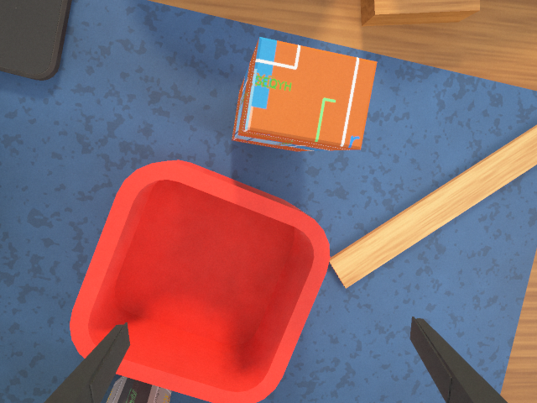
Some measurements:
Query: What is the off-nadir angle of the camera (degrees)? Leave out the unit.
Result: 10
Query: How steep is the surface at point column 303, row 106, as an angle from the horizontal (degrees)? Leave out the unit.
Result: 0
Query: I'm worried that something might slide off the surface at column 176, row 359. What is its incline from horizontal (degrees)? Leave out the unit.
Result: 90
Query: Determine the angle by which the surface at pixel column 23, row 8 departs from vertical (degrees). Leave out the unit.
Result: 90
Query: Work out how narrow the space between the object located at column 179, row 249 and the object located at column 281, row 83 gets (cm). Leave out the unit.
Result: 2.0
